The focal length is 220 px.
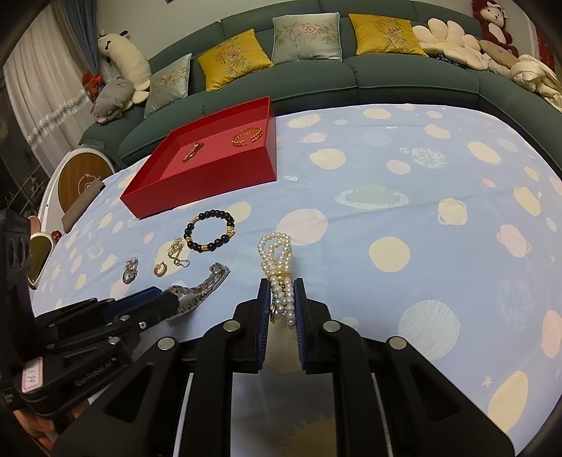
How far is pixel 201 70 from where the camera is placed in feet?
3.632

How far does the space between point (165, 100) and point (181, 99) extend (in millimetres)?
146

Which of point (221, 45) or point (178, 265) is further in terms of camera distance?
point (221, 45)

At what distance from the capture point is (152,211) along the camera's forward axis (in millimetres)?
285

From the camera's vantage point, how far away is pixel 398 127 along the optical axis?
281 mm

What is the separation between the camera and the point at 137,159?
105.6cm

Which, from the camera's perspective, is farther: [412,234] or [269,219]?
[269,219]

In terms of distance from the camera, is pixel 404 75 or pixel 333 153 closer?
pixel 333 153

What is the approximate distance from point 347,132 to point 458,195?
0.620 feet

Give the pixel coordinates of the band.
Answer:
(210, 280)

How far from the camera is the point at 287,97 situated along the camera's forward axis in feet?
2.583

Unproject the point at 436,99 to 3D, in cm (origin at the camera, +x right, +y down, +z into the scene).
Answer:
(69.3, -57.5, 64.8)

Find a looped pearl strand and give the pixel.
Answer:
(275,253)

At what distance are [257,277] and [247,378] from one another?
8.4 centimetres

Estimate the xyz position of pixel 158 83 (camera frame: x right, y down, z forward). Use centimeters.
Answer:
(-86.0, -100.9, 108.0)

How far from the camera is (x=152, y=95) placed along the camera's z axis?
1.112 metres

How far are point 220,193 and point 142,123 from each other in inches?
50.76

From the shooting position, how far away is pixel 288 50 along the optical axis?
0.931 meters

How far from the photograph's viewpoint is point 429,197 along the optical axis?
0.182 metres
